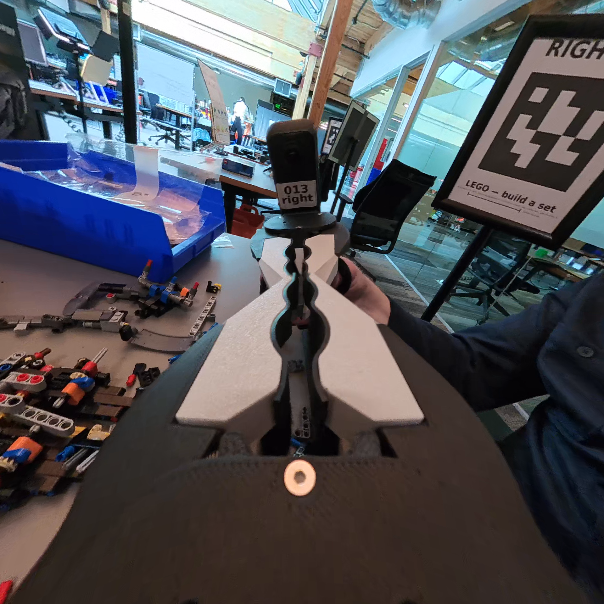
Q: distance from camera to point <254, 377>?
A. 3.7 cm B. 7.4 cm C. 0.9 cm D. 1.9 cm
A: B
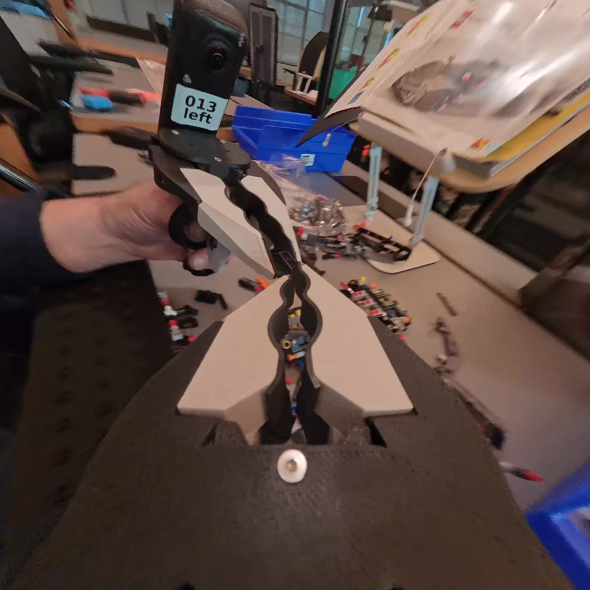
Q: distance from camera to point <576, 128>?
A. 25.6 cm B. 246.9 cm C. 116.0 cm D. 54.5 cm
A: A
